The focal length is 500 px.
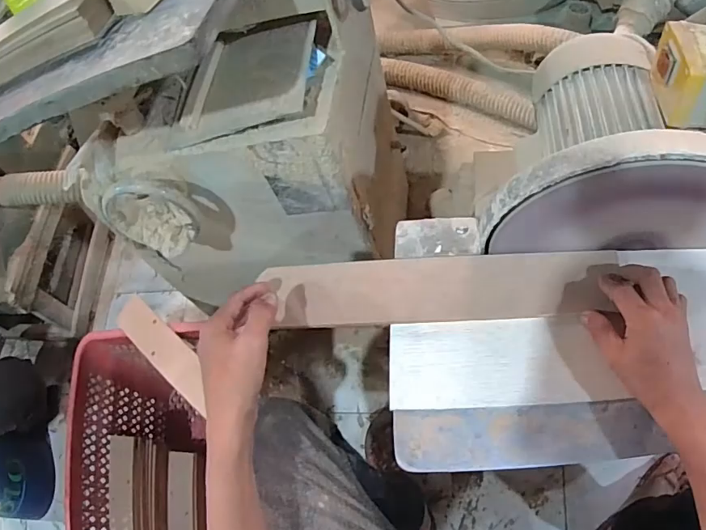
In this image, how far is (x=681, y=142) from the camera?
313mm

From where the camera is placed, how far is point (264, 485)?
458 mm

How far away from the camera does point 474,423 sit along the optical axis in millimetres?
424

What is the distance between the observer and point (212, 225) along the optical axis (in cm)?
73.6

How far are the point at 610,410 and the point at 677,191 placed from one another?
0.209 metres

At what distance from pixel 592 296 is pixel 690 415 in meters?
0.151

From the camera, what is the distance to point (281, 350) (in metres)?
1.097

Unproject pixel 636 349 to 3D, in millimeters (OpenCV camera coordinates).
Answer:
(231, 70, 358)

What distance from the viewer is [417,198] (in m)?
1.157

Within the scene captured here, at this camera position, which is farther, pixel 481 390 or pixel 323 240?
pixel 323 240

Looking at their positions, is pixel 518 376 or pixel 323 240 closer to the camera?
pixel 518 376

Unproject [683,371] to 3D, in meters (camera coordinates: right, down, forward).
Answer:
(0.264, 0.087, 0.333)

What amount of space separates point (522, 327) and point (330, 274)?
19.8cm

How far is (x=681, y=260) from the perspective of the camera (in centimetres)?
43.8

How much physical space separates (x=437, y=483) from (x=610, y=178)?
2.385ft

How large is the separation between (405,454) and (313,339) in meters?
0.669

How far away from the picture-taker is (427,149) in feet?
4.038

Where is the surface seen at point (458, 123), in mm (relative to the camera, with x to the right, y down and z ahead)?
(260, -369, 1242)

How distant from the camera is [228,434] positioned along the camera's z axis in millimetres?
385

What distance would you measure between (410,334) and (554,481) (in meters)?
0.577
